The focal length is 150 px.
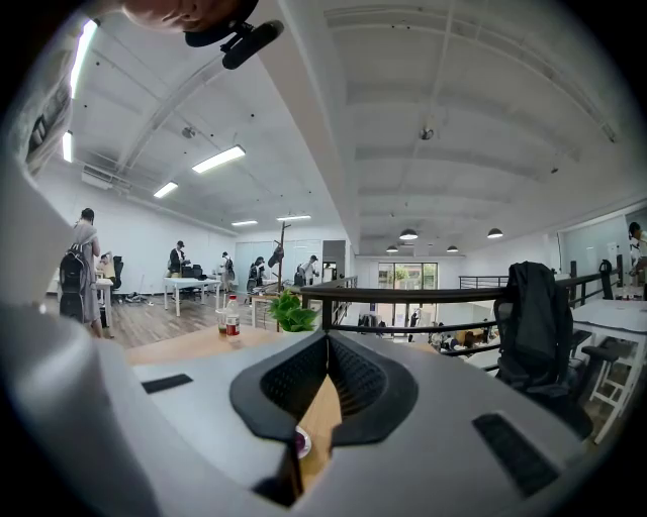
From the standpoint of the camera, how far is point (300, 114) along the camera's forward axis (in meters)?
0.79

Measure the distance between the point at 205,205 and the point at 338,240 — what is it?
544.3 cm

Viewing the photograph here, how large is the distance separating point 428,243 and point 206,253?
29.886ft

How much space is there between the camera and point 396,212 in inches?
205.10

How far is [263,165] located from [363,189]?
2780 millimetres

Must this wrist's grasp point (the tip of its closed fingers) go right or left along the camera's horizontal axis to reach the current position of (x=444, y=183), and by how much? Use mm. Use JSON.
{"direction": "right", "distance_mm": 3207}

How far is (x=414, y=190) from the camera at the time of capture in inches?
153.09

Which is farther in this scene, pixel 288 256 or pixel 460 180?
pixel 288 256

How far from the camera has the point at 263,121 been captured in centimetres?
206.5

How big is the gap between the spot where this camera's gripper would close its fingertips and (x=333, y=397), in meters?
0.40

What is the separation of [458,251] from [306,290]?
25.575 feet

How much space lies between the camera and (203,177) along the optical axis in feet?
11.14

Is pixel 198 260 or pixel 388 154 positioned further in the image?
pixel 198 260

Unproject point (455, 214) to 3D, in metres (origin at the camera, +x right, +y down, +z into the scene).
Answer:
(4.882, -1.596, 4.701)

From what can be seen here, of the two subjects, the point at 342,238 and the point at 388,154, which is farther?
the point at 342,238

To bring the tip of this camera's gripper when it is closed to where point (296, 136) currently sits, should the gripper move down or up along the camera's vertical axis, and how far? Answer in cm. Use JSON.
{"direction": "up", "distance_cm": 239.9}

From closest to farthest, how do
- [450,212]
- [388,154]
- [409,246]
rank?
[388,154]
[450,212]
[409,246]

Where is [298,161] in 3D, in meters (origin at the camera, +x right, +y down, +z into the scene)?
(-0.664, -2.263, 3.248)

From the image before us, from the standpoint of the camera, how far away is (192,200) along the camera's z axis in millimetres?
4433

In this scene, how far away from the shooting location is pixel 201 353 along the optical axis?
0.44 meters

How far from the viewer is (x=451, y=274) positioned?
5.63 metres

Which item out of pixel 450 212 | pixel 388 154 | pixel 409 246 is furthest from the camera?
pixel 409 246

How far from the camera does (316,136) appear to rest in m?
1.01

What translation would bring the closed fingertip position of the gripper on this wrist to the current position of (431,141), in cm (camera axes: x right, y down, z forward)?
(206.0, -231.5, 213.3)

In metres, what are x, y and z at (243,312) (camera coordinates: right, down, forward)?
(-2.180, 1.464, 3.569)

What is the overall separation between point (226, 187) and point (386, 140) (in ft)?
15.11

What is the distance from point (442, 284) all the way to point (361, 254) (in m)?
3.79
